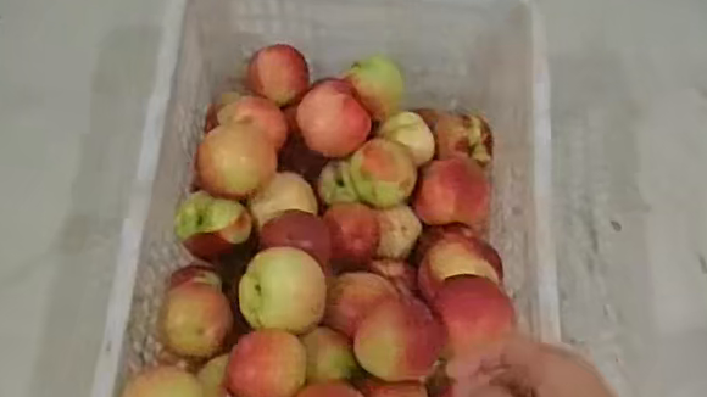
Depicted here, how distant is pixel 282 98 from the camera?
0.76 meters

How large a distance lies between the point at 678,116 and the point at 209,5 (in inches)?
23.43

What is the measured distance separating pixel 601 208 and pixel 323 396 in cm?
47.0

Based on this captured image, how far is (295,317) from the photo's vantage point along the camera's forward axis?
0.59 m

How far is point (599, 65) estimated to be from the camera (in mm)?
931

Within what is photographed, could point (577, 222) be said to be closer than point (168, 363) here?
No

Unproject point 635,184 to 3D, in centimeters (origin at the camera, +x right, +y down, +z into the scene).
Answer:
(32.6, -1.6, 87.1)

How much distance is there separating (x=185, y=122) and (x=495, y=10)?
12.36 inches

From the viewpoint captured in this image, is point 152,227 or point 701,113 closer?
point 152,227

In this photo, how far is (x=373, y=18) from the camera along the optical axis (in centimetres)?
76.6

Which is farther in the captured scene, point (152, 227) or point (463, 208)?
point (463, 208)

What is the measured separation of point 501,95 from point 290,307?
0.34 meters

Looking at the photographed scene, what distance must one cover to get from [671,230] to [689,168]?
0.286ft

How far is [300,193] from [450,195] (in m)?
0.14

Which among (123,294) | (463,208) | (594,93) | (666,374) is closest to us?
(123,294)

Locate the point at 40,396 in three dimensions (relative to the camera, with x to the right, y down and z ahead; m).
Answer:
(-0.327, 0.207, 0.789)

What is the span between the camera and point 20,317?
808mm

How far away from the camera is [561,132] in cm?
90.4

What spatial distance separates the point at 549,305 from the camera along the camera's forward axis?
0.56 meters

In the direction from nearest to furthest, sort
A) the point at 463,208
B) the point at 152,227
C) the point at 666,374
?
1. the point at 152,227
2. the point at 463,208
3. the point at 666,374

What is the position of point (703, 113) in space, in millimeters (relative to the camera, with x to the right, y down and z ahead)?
(436, -105, 937)

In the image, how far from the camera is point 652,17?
1.04 meters

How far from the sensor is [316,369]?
1.922 ft
